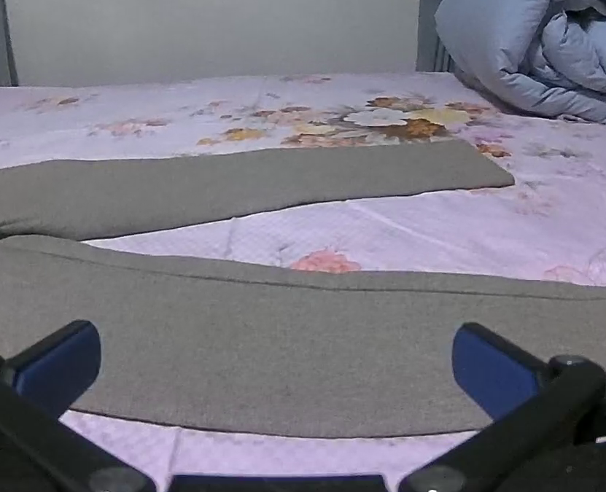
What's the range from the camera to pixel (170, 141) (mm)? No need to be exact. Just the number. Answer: 842
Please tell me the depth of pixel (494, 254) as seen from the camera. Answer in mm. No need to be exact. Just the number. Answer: 474
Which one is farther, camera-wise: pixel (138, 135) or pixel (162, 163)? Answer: pixel (138, 135)
